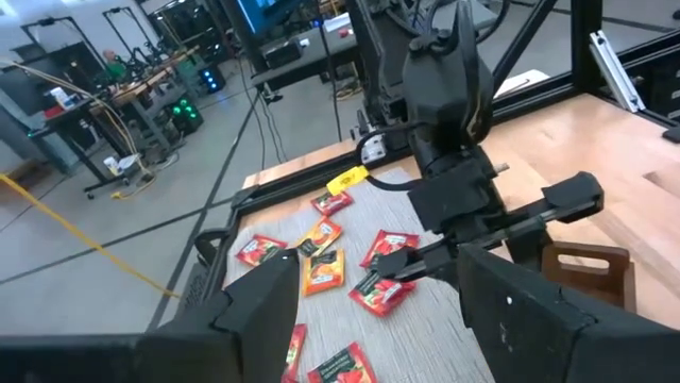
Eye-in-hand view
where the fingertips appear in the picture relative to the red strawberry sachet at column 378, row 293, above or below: Above
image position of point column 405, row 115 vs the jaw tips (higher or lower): Higher
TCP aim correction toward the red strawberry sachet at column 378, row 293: Right 3.5 centimetres and down 21.1 centimetres
